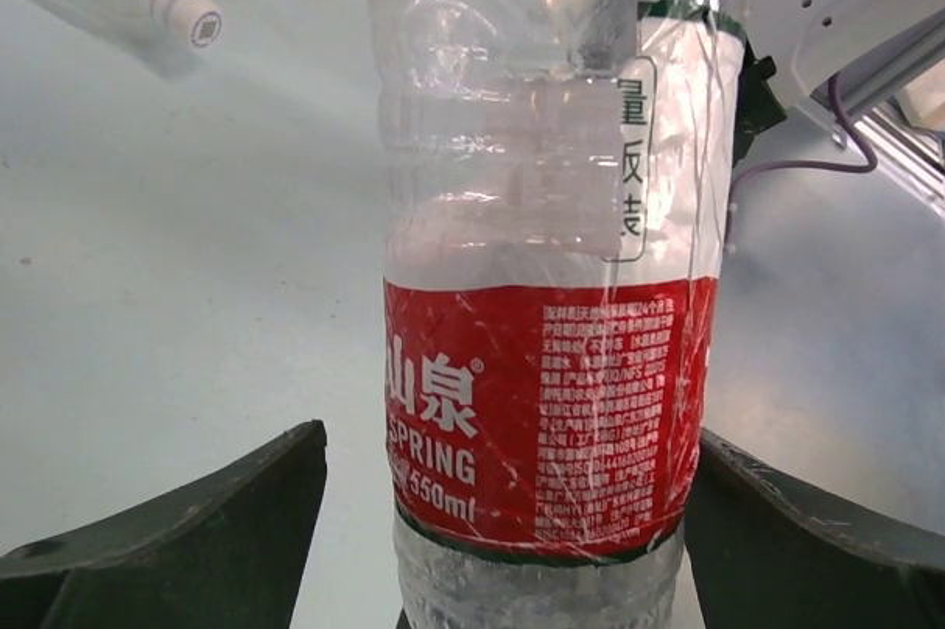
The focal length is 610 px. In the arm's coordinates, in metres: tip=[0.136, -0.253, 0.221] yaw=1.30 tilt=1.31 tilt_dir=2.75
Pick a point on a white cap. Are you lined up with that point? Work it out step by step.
White cap: at (189, 8)
Spot straight below the gripper: (495, 431)
Gap right in the image ~ -0.121 m
Gap up in the image ~ 0.279 m
Image right, in the arm's axes = (cos(yaw), sin(yaw)) = (cos(1.30), sin(1.30)) = (0.267, 0.964)
Image up, in the arm's axes = (-sin(yaw), cos(yaw)) = (-0.964, 0.267)
Move = gap right * image right + gap up * image up = -0.121 * (0.267, 0.964) + 0.279 * (-0.964, 0.267) = (-0.301, -0.042) m
Target = tip + move = (0.136, -0.253) + (-0.301, -0.042) = (-0.165, -0.295) m
Length of the move = sqrt((-0.301)**2 + (-0.042)**2) = 0.304 m
Lined up (within 0.02 m)? 0.304 >= 0.02, so no
